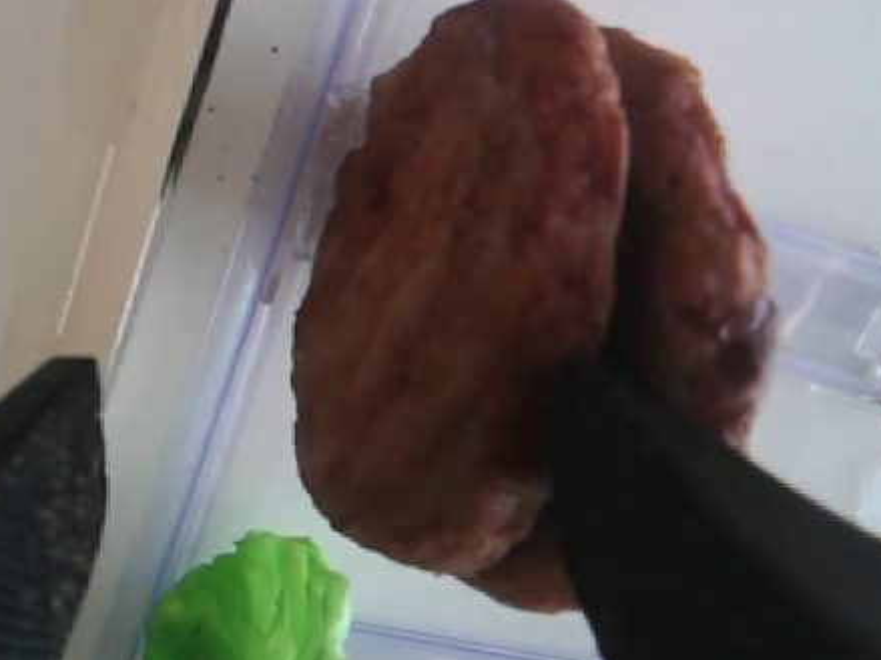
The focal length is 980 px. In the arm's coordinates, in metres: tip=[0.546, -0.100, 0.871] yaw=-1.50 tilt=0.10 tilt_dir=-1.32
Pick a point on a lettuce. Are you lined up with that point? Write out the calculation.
Lettuce: at (245, 638)
Going straight down, the gripper lands at: (324, 385)
Offset right in the image ~ -0.012 m
Offset up in the image ~ -0.098 m
Image right, in the arm's axes = (cos(yaw), sin(yaw)) = (cos(-1.50), sin(-1.50)) = (0.071, -0.997)
Image up, in the arm's axes = (-sin(yaw), cos(yaw)) = (0.997, 0.071)
Move = offset right * image right + offset up * image up = -0.012 * (0.071, -0.997) + (-0.098) * (0.997, 0.071) = (-0.099, 0.005) m
New position = tip + move = (0.546, -0.100) + (-0.099, 0.005) = (0.447, -0.095) m
Length of the move = sqrt((-0.099)**2 + 0.005**2) = 0.099 m
Lined up (within 0.02 m)? 0.099 >= 0.02, so no
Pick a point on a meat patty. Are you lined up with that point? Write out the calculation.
Meat patty: at (464, 257)
Going straight down, the gripper lands at: (324, 385)
Offset right in the image ~ 0.016 m
Offset up in the image ~ 0.019 m
Image right, in the arm's axes = (cos(yaw), sin(yaw)) = (cos(-1.50), sin(-1.50)) = (0.071, -0.997)
Image up, in the arm's axes = (-sin(yaw), cos(yaw)) = (0.997, 0.071)
Move = offset right * image right + offset up * image up = 0.016 * (0.071, -0.997) + 0.019 * (0.997, 0.071) = (0.020, -0.015) m
New position = tip + move = (0.546, -0.100) + (0.020, -0.015) = (0.566, -0.115) m
Length of the move = sqrt(0.020**2 + (-0.015)**2) = 0.025 m
Lined up (within 0.02 m)? 0.025 >= 0.02, so no
